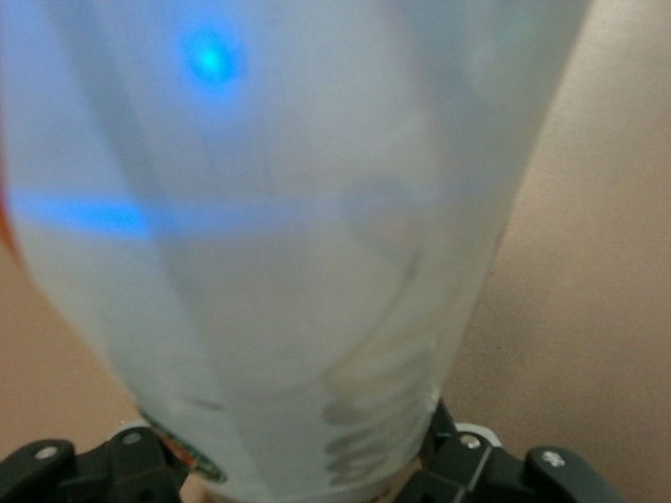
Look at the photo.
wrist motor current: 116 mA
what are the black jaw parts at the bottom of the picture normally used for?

they're used for gripping and holding objects.

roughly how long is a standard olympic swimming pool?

50 metres

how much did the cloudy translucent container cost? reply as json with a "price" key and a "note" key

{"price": null, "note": "can't tell the price from a photo"}

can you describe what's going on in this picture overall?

a pale, cloudy translucent container fills most of the view, with a blue glow on it and a faint coiled shape showing through. black gripper parts with screws sit at the bottom on either side of it. the background is a plain brownish surface, and the shot is fairly blurry.

Depth ordering question: the point at (427, 43) in front of the point at (655, 23) relative to the camera? True or false?

True.

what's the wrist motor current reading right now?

116 mA

